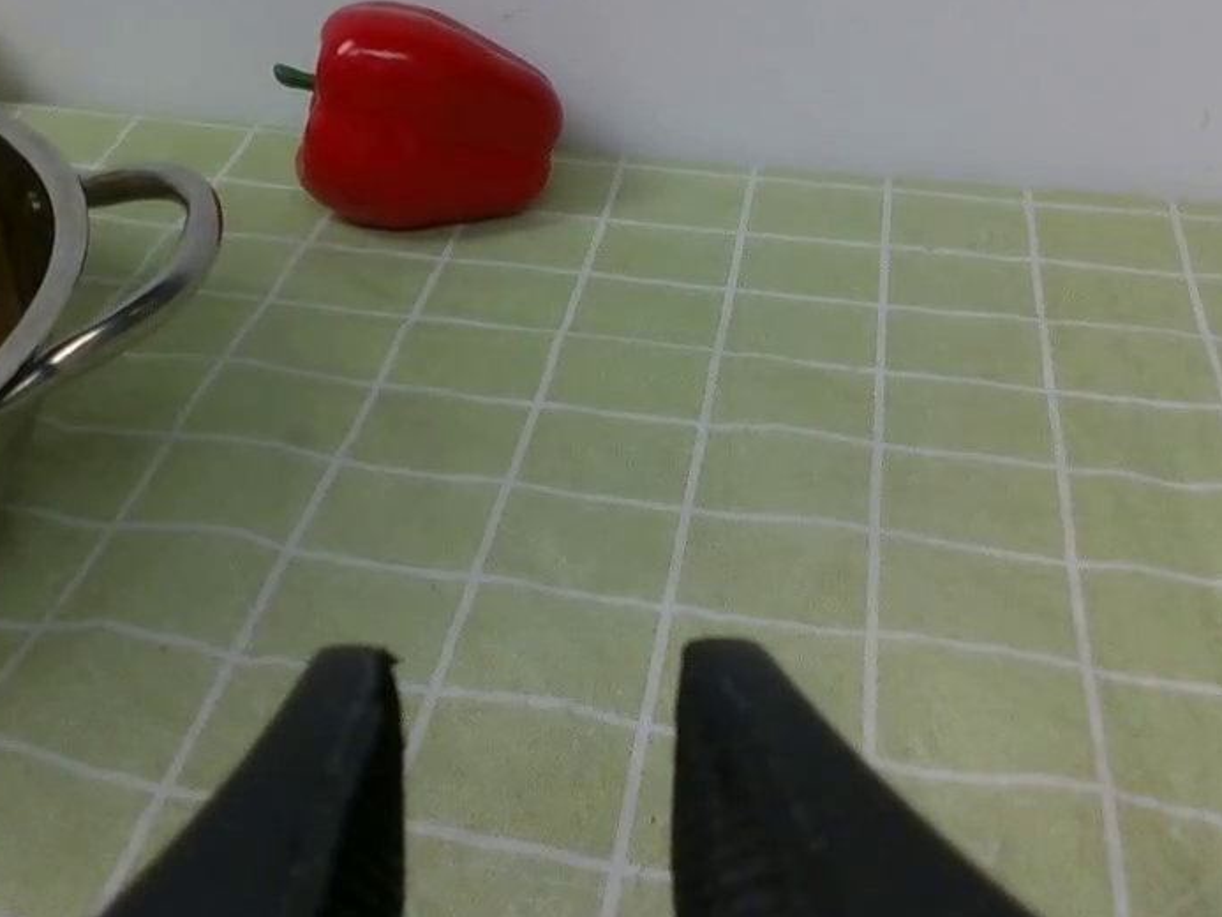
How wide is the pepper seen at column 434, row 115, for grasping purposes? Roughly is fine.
Maybe 9 centimetres.
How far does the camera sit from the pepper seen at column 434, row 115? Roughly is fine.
About 53 centimetres.
